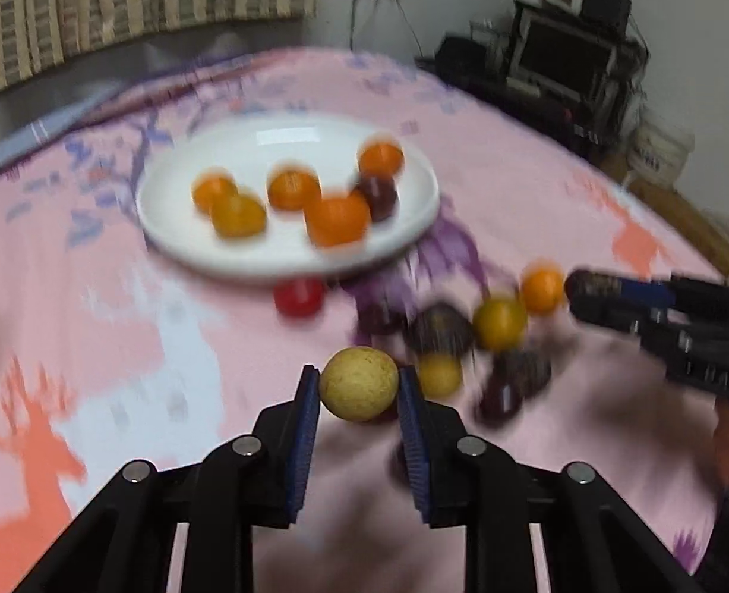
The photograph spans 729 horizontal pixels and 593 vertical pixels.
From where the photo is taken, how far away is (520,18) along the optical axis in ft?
3.88

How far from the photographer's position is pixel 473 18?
1.23 meters

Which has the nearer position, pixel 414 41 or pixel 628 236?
pixel 628 236

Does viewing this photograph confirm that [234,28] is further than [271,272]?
Yes

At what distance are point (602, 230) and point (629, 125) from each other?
1.20 m

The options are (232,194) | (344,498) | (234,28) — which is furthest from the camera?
(234,28)

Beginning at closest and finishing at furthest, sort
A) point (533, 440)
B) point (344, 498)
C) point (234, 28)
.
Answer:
point (344, 498) < point (533, 440) < point (234, 28)

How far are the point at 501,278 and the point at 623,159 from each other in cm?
137.0

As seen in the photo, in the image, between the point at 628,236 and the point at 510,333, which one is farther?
the point at 628,236

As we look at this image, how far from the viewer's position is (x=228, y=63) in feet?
1.74

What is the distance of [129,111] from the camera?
43.0 cm

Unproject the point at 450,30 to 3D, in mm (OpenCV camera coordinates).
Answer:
(376, -1141, 1240)

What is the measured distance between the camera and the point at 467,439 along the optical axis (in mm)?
81

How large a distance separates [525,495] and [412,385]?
0.05 m

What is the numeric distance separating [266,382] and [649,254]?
425 millimetres

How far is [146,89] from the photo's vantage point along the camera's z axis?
16.99 inches

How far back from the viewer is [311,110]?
0.48 metres

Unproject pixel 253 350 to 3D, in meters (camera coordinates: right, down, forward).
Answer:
(-0.065, 0.032, 0.206)

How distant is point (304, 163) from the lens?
0.35 m

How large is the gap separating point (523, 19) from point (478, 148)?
54.97 inches

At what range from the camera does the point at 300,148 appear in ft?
1.20

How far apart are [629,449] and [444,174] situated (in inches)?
12.61

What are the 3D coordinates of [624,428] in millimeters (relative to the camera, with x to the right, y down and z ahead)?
(174, 89, 188)
